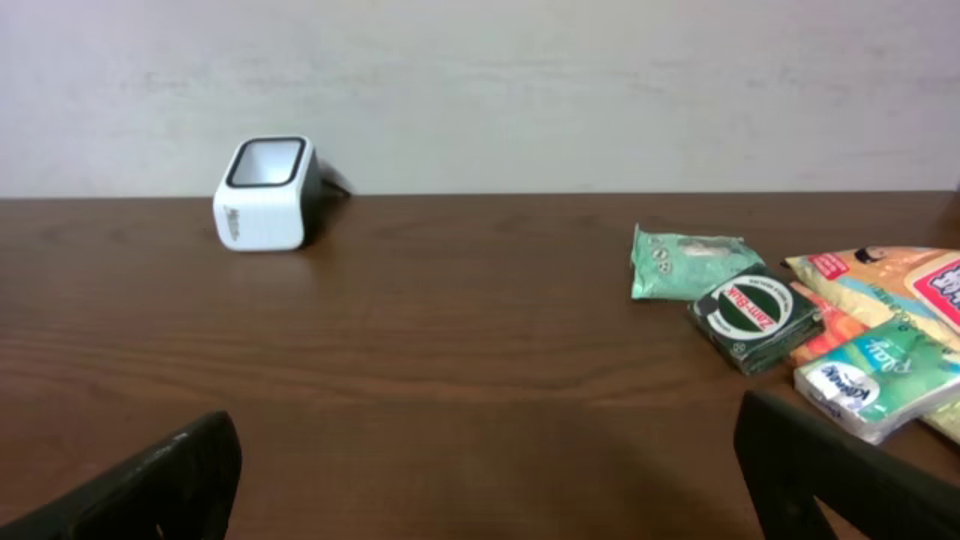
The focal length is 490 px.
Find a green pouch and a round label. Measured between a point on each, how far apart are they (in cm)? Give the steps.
Green pouch: at (681, 263), depth ≈ 40.9 cm
Round label: at (755, 299), depth ≈ 35.3 cm
Offset in the image plane ≈ 4.0 cm
Depth offset = 40.9 - 35.3 = 5.6 cm
Total distance = sqrt(offset in the image plane^2 + depth offset^2) = sqrt(4.0^2 + 5.6^2) = 6.9 cm
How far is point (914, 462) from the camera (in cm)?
27.5
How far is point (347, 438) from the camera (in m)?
0.303
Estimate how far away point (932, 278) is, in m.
0.338
